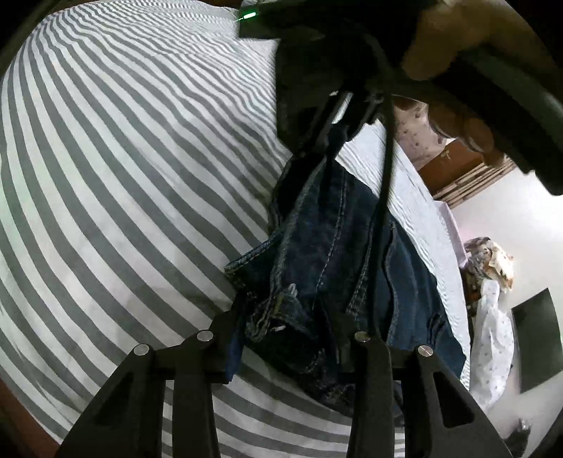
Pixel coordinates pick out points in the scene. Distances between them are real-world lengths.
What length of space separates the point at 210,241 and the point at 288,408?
11.2 cm

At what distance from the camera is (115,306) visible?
0.07m

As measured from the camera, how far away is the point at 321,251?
0.457ft

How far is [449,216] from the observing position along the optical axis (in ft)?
7.44

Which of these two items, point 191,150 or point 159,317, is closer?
point 159,317

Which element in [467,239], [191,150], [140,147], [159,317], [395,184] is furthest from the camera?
[467,239]

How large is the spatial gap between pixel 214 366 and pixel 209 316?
0.04m

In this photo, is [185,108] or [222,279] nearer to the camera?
[222,279]

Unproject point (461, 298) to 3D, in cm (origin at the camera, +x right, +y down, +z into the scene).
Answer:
(82.4, 27.3, 70.2)

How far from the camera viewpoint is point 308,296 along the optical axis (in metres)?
0.12

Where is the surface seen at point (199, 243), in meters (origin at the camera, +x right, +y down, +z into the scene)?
(-0.046, 0.003, 0.115)

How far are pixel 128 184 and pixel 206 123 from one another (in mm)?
92

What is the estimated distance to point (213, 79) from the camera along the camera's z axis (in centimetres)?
19.3

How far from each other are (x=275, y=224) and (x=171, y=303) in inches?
3.51

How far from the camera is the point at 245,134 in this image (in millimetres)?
182

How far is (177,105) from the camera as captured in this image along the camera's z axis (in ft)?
0.47

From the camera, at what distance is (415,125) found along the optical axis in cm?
254.6

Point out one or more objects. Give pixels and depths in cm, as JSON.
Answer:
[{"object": "jeans", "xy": [337, 267], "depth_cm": 14.3}, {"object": "striped bedsheet", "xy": [123, 175], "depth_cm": 9.8}]
